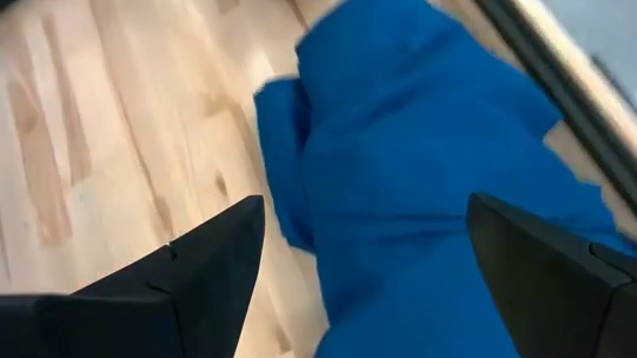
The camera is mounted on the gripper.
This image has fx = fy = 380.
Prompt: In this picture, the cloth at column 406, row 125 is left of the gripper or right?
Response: right

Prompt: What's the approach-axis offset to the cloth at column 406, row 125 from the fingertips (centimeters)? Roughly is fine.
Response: around 14 centimetres

